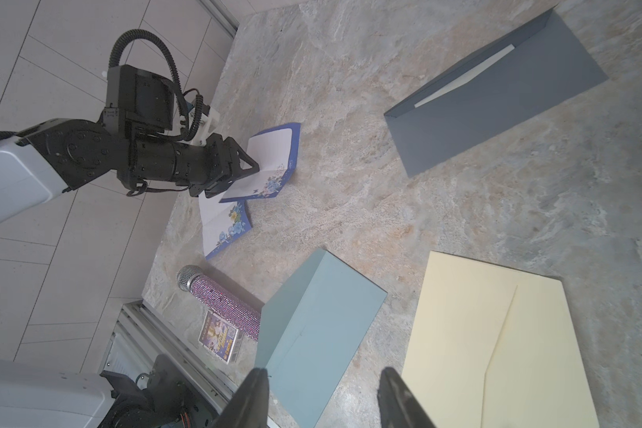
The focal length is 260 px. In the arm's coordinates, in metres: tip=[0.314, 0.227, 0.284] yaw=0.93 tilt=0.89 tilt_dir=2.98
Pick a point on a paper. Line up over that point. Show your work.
Paper: at (494, 378)
Spot straight below the gripper: (432, 336)
Offset right in the image ~ 0.059 m
Offset up in the image ~ -0.037 m
Image right, in the arm's axes = (cos(yaw), sin(yaw)) = (cos(0.93), sin(0.93)) = (0.598, 0.802)
Image up, in the arm's axes = (-sin(yaw), cos(yaw)) = (-0.802, 0.598)
Move = offset right * image right + offset up * image up = 0.059 * (0.598, 0.802) + (-0.037) * (-0.802, 0.598) = (0.065, 0.025) m
New position = tip + move = (0.314, 0.227) + (0.065, 0.025) = (0.379, 0.252) m
Length of the move = sqrt(0.065**2 + 0.025**2) = 0.070 m
Lined up already (within 0.02 m)? 0.070 >= 0.02, so no
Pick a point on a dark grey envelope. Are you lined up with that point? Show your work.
Dark grey envelope: at (549, 69)
Spot straight below the gripper: (432, 336)
Offset right in the image ~ 0.166 m
Offset up in the image ~ 0.288 m
Image right, in the arm's axes = (cos(yaw), sin(yaw)) = (cos(0.93), sin(0.93)) = (0.598, 0.802)
Image up, in the arm's axes = (-sin(yaw), cos(yaw)) = (-0.802, 0.598)
Move = offset right * image right + offset up * image up = 0.166 * (0.598, 0.802) + 0.288 * (-0.802, 0.598) = (-0.132, 0.305) m
New position = tip + move = (0.314, 0.227) + (-0.132, 0.305) = (0.182, 0.532) m
Length of the move = sqrt((-0.132)**2 + 0.305**2) = 0.332 m
Lined up (within 0.02 m)? 0.332 >= 0.02, so no
